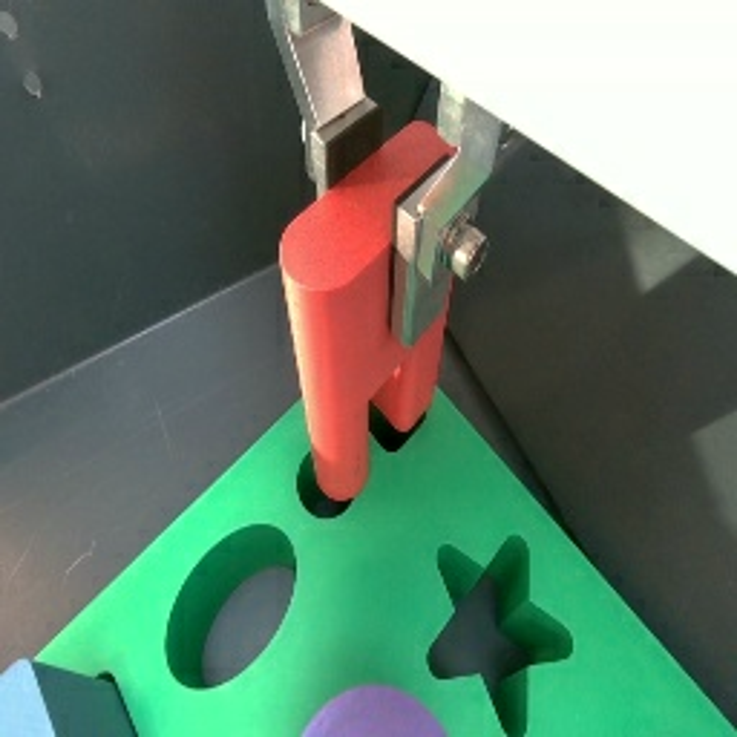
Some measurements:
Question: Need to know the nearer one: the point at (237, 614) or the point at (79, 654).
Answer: The point at (79, 654).

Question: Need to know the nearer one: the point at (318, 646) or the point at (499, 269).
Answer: The point at (318, 646).

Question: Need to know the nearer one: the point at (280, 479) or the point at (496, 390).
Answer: The point at (280, 479).

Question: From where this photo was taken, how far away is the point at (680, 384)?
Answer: Around 20.5 centimetres.

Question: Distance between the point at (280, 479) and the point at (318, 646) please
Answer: Around 5.5 centimetres.

